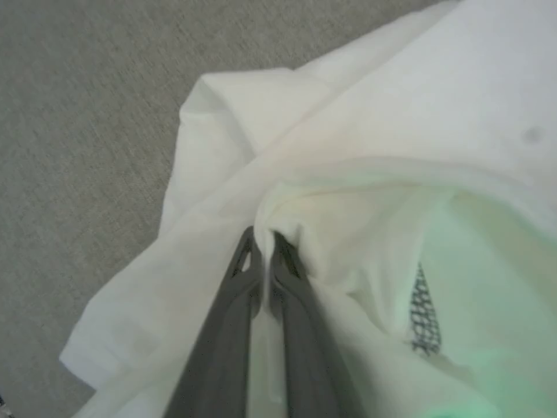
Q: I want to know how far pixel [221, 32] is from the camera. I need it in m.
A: 0.103
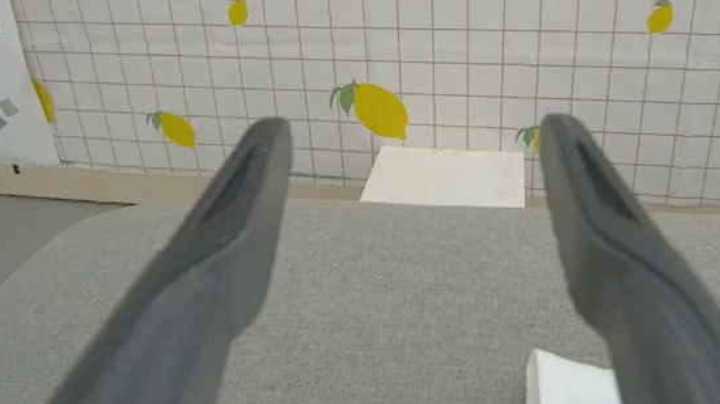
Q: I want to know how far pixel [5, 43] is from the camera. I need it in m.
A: 1.045
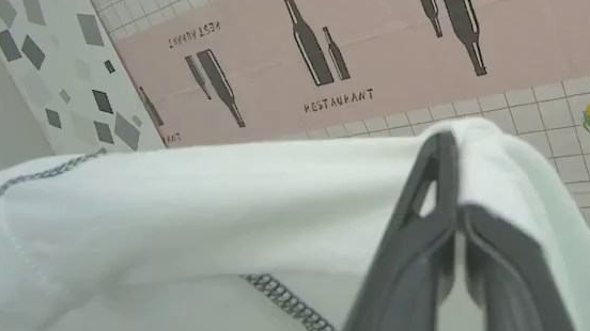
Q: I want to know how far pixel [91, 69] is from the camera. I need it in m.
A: 1.471
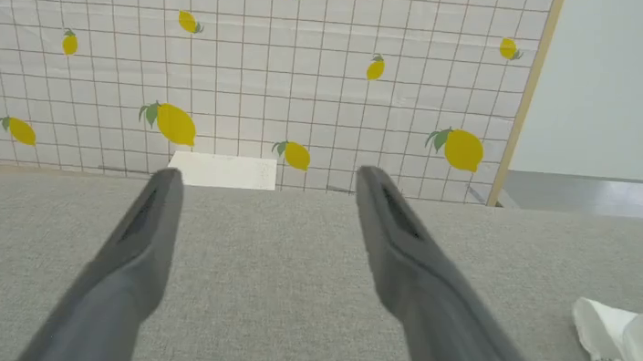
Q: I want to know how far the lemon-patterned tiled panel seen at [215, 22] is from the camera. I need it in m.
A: 0.808
